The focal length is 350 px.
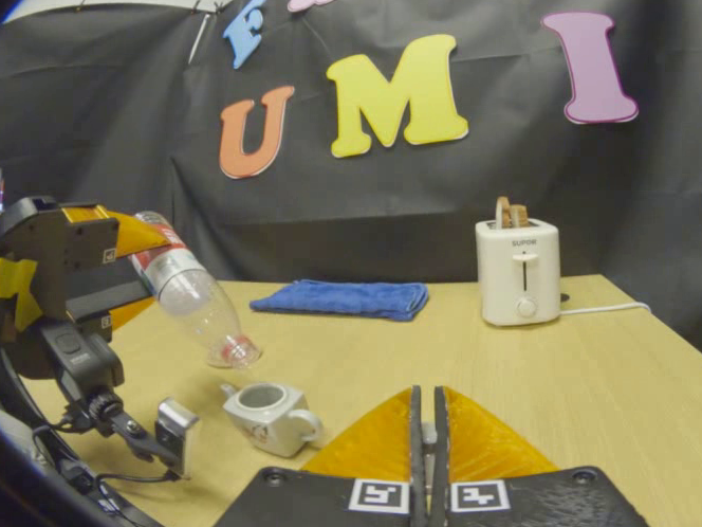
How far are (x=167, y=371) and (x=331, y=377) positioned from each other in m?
0.278

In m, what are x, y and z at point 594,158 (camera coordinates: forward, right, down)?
(0.573, 0.501, -0.262)

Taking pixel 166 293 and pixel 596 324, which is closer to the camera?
pixel 166 293

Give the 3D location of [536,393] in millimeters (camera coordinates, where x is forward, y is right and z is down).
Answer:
(309, 191, 159)

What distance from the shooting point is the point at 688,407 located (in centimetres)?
18.4

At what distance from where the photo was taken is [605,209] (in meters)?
0.596

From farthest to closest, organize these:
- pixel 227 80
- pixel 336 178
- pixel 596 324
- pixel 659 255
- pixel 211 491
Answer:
pixel 227 80 > pixel 336 178 > pixel 659 255 > pixel 596 324 > pixel 211 491

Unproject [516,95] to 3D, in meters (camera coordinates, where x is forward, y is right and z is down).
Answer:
(0.623, 0.344, -0.428)

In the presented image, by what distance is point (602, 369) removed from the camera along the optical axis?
1.028ft

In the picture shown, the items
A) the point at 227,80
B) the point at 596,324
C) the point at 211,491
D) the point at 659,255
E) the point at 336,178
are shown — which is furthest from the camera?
the point at 227,80

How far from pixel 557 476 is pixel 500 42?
0.895 m

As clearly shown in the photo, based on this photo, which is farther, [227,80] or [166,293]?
[227,80]

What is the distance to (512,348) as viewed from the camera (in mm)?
431

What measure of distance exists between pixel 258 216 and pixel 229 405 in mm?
928

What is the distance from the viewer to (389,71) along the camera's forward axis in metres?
0.785

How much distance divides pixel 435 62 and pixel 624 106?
1.518 ft

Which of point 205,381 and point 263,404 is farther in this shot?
point 205,381

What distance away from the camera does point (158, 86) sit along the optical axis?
120.7 centimetres

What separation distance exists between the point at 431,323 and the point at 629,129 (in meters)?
0.622

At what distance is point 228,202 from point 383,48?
0.771 m

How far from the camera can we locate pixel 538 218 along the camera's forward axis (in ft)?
2.241

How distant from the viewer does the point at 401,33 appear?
0.743m

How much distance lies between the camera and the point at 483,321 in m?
0.558
